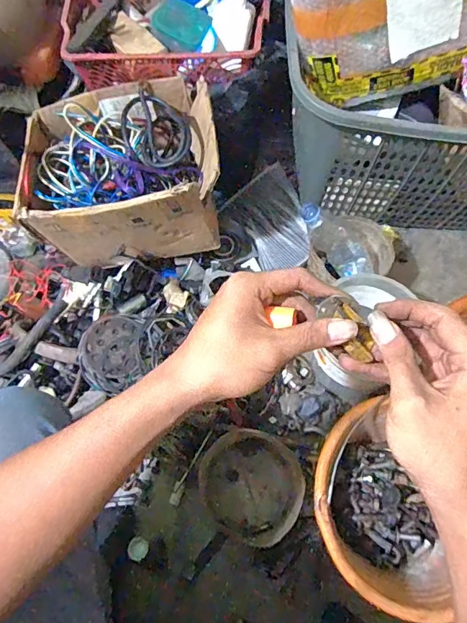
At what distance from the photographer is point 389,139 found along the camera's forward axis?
0.640 m

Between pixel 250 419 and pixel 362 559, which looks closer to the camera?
pixel 362 559

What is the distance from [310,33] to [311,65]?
0.191ft

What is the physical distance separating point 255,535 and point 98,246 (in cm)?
52.4

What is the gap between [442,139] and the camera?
24.56 inches

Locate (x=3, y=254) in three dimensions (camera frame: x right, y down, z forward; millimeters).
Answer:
(-467, -119, 891)

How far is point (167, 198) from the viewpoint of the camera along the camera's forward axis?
0.623m

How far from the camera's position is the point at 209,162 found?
2.170 feet

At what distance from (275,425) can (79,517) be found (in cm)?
48.0

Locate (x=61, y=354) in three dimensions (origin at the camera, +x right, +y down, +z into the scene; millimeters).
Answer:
(-271, 65, 703)

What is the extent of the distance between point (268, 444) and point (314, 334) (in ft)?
1.563

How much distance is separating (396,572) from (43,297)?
70.8 cm

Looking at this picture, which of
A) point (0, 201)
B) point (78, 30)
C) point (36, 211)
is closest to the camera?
point (36, 211)

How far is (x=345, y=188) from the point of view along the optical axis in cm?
77.7

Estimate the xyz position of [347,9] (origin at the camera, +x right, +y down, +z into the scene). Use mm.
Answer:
(155, -413, 566)

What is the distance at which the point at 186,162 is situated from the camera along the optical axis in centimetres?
68.7

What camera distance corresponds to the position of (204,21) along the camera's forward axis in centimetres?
76.2

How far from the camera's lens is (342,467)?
2.210ft

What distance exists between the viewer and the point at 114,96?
71.0 centimetres

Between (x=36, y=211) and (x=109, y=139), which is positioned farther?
(x=109, y=139)

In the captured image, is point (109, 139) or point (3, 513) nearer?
point (3, 513)

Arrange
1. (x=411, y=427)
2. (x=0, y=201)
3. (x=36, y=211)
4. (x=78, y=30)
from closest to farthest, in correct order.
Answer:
1. (x=411, y=427)
2. (x=36, y=211)
3. (x=78, y=30)
4. (x=0, y=201)

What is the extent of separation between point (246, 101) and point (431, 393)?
661 mm
